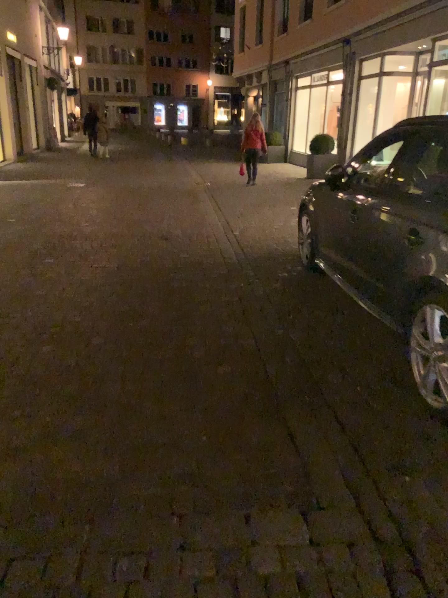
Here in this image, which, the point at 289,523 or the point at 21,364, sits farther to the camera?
the point at 21,364

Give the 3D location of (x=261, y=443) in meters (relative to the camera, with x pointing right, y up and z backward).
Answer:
(0.17, -0.68, -2.23)

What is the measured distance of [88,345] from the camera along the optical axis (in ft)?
10.3

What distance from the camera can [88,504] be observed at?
1.82 metres

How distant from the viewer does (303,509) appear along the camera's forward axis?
72.8 inches

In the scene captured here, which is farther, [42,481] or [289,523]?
[42,481]

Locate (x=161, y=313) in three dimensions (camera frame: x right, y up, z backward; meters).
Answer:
(-0.46, -0.15, -3.73)

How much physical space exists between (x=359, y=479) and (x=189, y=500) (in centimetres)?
70

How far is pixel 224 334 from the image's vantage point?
3.40 meters

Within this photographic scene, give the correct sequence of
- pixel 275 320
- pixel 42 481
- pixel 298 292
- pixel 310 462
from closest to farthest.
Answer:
pixel 42 481, pixel 310 462, pixel 275 320, pixel 298 292

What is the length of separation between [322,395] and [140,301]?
1829 mm

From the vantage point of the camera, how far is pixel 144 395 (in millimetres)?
2596

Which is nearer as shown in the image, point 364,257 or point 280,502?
point 280,502

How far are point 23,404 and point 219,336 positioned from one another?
1335 mm

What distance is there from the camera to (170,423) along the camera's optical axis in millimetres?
2354

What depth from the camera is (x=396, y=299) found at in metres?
2.77

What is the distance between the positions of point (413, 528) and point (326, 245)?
104 inches

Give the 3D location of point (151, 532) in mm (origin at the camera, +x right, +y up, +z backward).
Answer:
(-244, -818, -1700)

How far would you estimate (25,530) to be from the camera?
1706 mm

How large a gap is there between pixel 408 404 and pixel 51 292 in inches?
115

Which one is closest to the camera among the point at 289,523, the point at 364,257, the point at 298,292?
the point at 289,523

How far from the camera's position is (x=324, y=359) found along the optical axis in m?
3.03

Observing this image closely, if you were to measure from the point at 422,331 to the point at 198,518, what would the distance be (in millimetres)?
1486
